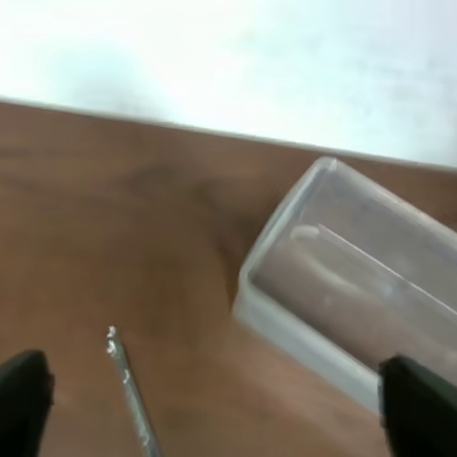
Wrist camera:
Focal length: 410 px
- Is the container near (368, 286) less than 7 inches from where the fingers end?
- No
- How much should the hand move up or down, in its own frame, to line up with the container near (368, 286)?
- 7.9 inches down
